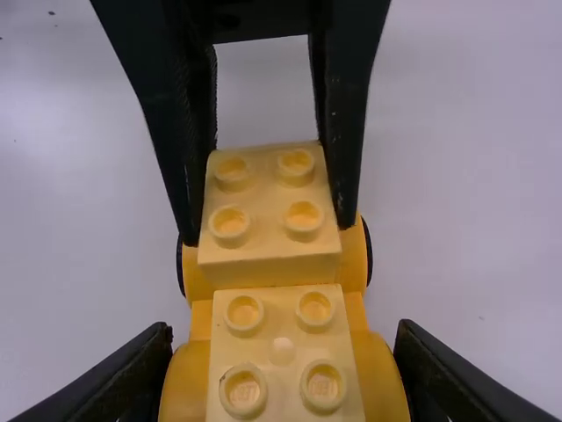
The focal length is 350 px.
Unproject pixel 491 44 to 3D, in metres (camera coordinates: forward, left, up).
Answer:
(0.242, -0.149, 0.121)

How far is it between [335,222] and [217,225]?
0.029m

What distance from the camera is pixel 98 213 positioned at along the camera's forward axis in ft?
0.495

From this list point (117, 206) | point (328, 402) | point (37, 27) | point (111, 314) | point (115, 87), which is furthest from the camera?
point (37, 27)

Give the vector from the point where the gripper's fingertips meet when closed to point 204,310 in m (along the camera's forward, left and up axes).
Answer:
(0.004, 0.023, 0.007)

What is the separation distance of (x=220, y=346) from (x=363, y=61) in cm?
6.9

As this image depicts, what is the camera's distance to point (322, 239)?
8.1 centimetres

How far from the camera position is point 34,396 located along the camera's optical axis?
10.6 cm

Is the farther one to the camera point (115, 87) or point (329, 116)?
point (115, 87)

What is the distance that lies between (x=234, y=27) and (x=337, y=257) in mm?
90

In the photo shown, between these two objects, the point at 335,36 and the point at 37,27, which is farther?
the point at 37,27

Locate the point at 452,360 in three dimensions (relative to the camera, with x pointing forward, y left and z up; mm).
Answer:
(68, -34, -29)

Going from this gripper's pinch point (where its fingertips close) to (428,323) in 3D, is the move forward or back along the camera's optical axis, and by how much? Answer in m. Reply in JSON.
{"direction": "forward", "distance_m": 0.024}

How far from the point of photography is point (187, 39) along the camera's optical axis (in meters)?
0.100

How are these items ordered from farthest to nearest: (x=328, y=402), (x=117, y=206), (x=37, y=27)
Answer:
(x=37, y=27) > (x=117, y=206) > (x=328, y=402)

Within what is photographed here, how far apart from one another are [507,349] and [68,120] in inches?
9.20

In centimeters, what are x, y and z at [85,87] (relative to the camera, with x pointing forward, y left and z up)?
(21.4, 12.3, 8.0)

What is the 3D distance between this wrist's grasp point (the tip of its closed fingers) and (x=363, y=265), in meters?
0.032

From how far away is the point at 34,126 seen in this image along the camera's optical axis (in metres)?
0.190

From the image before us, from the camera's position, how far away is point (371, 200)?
0.504ft

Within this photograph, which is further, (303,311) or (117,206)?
(117,206)

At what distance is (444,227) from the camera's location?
14.4cm

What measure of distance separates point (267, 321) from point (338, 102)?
51 millimetres

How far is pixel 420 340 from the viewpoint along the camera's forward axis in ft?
0.256

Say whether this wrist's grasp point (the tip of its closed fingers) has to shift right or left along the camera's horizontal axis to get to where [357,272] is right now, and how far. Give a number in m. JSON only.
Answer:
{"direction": "right", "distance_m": 0.022}

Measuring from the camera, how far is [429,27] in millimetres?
259

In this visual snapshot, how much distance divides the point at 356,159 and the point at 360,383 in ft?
0.164
